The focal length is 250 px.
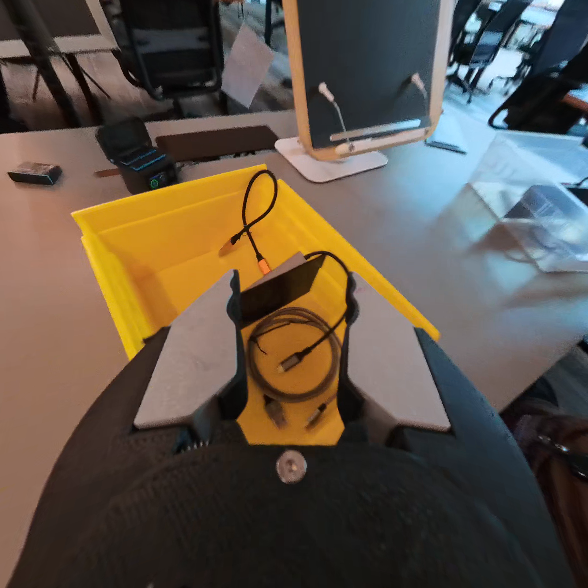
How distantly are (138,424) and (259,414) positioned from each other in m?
0.209

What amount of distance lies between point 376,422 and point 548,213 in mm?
551

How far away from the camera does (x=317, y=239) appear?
0.938ft

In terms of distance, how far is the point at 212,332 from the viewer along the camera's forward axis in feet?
0.291

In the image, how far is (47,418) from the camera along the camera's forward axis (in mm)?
226

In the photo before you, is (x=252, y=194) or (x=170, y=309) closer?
(x=170, y=309)

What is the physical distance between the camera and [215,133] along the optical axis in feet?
1.779

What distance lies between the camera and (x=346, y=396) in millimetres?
73

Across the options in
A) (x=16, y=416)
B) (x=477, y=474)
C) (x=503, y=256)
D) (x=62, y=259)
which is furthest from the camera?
(x=503, y=256)

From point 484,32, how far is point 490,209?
3775 millimetres

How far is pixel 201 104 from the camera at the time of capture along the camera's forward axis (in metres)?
2.217

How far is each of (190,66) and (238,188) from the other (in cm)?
175.7

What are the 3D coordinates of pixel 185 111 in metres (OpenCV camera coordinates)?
(-0.921, -1.548, 2.087)

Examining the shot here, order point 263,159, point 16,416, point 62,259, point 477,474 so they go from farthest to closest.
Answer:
1. point 263,159
2. point 62,259
3. point 16,416
4. point 477,474

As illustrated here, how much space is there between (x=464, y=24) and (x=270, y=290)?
3.406m

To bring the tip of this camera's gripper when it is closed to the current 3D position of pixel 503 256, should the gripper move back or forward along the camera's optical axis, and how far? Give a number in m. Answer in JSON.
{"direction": "forward", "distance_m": 0.285}

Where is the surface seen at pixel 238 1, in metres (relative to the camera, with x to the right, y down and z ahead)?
(-0.355, -1.869, 1.576)

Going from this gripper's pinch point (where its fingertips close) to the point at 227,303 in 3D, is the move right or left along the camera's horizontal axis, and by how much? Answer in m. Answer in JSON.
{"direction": "left", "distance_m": 0.028}

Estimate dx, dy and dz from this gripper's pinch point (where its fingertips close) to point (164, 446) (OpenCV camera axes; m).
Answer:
(-0.029, 0.049, -0.096)

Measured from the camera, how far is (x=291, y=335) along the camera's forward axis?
300mm

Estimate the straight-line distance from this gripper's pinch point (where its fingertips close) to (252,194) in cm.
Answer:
22.3

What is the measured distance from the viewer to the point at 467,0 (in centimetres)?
194.0

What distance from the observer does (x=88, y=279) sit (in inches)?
12.18

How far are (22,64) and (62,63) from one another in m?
0.388

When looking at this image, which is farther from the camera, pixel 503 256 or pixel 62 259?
pixel 503 256

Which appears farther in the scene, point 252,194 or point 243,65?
point 243,65

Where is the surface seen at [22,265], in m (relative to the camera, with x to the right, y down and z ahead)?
(-0.337, -0.035, 0.307)
